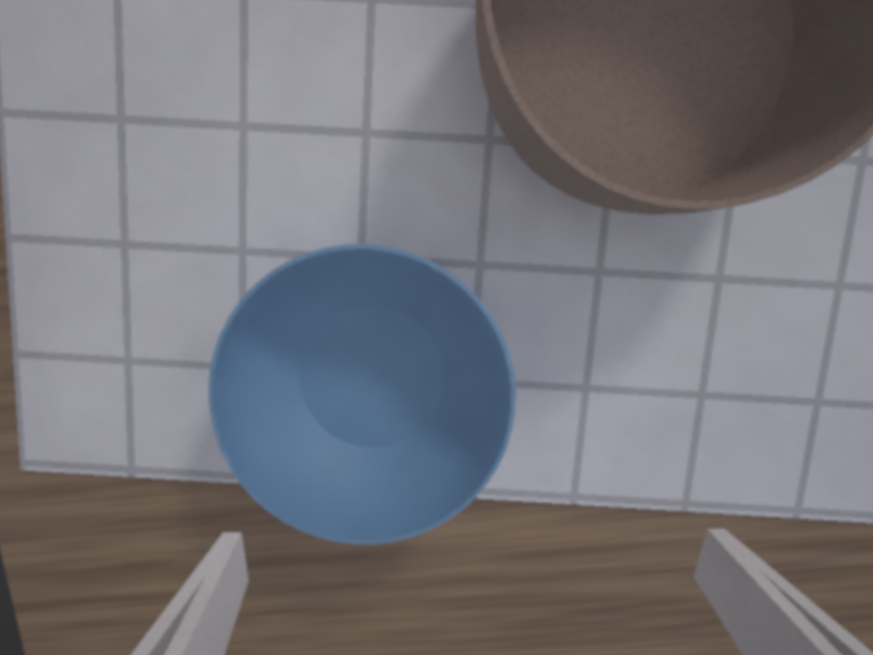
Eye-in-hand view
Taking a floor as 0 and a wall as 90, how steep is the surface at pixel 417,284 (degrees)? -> 52 deg
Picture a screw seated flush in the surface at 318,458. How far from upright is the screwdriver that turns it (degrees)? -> 44 deg
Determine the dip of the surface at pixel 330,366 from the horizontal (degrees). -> 0 deg
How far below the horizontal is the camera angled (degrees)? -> 83 deg
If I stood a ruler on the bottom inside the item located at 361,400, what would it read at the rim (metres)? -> 0.028 m
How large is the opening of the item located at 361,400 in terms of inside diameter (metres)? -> 0.081 m
